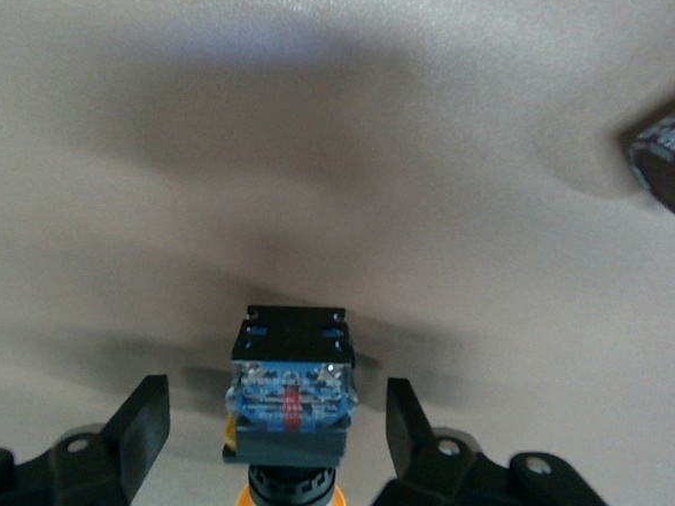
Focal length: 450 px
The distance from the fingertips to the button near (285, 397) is 0.042 m.
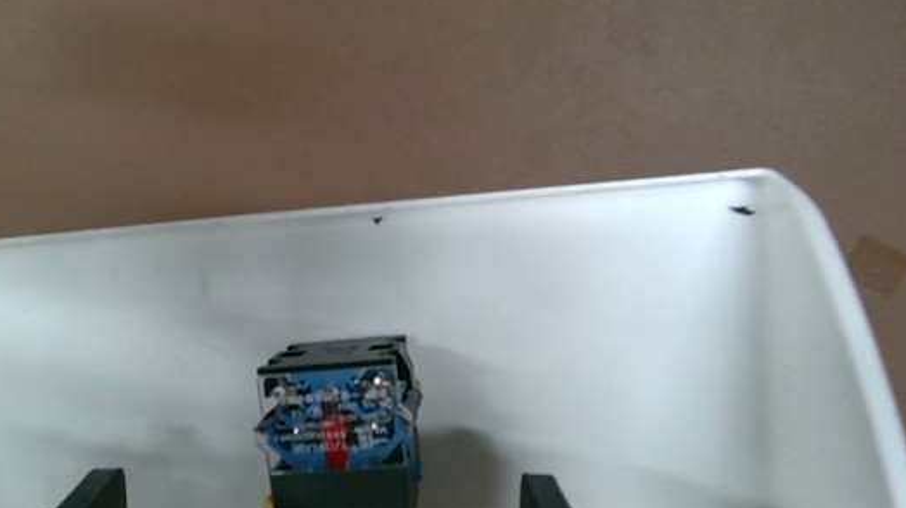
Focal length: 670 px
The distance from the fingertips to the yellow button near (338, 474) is 0.016 m.
